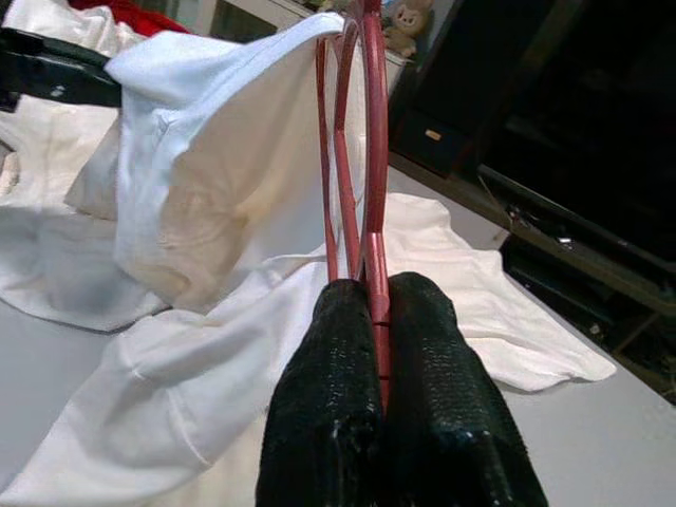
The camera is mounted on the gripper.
greater camera distance (the spot at (x=482, y=318), the spot at (x=207, y=264)): the spot at (x=482, y=318)
distance from camera to the spot at (x=169, y=465): 21.7 centimeters
viewer distance to the spot at (x=180, y=302): 30.1 centimeters
lens-to-spot at (x=243, y=185) distance: 24.7 centimeters
lens-to-spot at (x=30, y=467) distance: 21.7 centimeters
the spot at (x=124, y=409) depth: 22.1 centimeters
3D dist the spot at (x=169, y=465) to the spot at (x=243, y=185): 15.4 centimeters
